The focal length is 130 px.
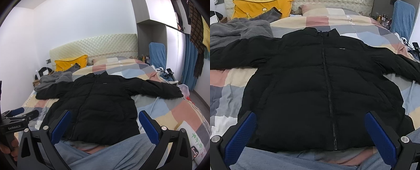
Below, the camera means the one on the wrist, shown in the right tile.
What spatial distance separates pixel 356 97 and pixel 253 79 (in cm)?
35.2

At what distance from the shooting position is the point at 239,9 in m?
0.925

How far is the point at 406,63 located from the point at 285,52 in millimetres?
608

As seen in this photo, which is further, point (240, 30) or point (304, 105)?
point (240, 30)

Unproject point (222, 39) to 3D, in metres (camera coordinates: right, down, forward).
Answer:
(-0.595, -0.284, 0.626)

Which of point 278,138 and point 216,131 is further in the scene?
point 216,131

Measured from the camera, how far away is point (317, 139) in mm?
266

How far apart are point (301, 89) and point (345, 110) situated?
140mm

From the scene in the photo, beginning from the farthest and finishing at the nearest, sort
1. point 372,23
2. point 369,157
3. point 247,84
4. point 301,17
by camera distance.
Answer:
1. point 372,23
2. point 301,17
3. point 247,84
4. point 369,157

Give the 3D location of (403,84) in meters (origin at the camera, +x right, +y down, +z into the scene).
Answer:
(0.428, 0.008, 0.510)

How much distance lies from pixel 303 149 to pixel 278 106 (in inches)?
5.10

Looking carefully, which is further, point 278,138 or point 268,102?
point 268,102

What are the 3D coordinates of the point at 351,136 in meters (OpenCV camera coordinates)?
(0.081, 0.118, 0.267)

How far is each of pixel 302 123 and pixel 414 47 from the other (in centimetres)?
132.8

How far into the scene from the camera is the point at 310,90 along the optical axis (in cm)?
37.0

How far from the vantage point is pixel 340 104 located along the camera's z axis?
1.101 ft

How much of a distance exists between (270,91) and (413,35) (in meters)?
1.642

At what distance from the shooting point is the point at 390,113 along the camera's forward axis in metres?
0.340

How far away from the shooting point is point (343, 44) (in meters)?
0.631

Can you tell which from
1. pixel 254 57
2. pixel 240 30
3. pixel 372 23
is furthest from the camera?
pixel 372 23

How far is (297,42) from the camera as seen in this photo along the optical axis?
618 mm

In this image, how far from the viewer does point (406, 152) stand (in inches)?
2.20

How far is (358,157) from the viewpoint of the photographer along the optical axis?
31.1 cm
